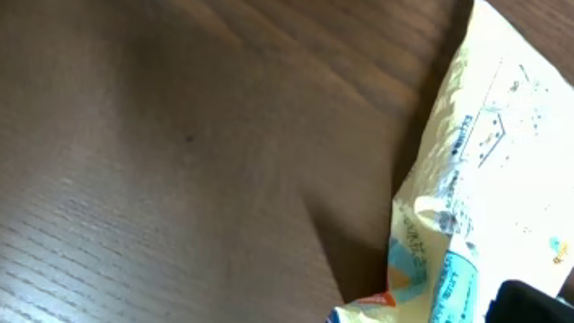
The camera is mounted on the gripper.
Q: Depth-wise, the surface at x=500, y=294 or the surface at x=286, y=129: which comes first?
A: the surface at x=500, y=294
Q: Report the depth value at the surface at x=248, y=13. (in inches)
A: 10.7 in
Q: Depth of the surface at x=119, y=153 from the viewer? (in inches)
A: 10.0 in
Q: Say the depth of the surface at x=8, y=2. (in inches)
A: 9.4 in
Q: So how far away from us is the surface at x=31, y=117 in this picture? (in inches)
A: 9.5 in
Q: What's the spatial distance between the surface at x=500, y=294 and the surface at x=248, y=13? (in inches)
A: 8.2 in
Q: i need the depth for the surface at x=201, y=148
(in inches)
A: 10.4 in
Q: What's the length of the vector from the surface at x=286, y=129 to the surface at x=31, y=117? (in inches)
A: 5.0 in
